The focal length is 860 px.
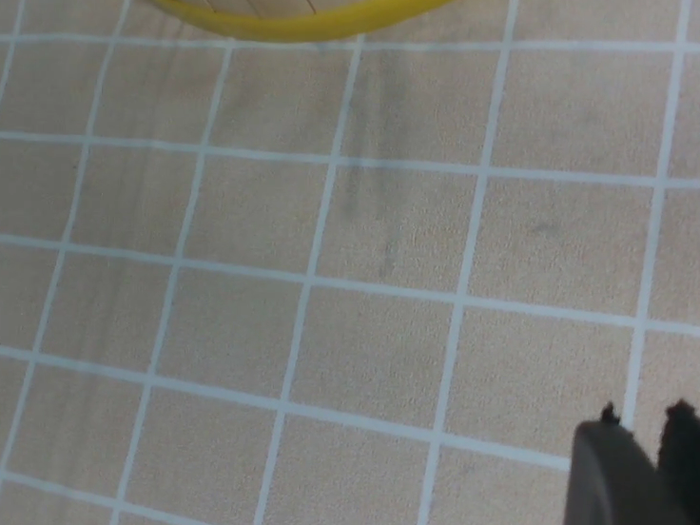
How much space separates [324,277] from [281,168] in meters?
0.04

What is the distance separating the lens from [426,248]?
0.26 metres

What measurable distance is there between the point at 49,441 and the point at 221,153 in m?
0.11

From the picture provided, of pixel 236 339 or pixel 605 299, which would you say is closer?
pixel 605 299

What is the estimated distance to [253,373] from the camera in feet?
0.88

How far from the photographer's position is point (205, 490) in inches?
10.40

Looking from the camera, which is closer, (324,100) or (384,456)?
(384,456)

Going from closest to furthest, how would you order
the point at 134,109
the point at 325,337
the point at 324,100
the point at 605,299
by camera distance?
the point at 605,299 < the point at 325,337 < the point at 324,100 < the point at 134,109

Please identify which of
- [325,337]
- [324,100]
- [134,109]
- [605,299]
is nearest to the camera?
[605,299]

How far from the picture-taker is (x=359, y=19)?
280mm

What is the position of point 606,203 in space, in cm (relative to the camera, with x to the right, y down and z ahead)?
(7.2, -1.7, 24.7)

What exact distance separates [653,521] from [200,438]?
19.8cm

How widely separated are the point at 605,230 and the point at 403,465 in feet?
0.28

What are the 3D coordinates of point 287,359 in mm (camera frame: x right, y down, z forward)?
(-19, 30, 267)

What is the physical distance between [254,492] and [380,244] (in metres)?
0.09

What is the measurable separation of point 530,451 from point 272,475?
0.251 feet

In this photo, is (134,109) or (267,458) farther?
(134,109)

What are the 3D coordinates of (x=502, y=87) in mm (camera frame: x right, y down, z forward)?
(46, -53, 267)

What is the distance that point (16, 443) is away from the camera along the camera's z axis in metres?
0.29

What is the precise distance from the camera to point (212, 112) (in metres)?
0.30

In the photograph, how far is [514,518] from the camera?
0.23 metres

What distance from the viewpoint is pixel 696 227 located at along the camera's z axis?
0.781ft

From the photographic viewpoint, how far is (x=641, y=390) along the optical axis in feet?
0.76
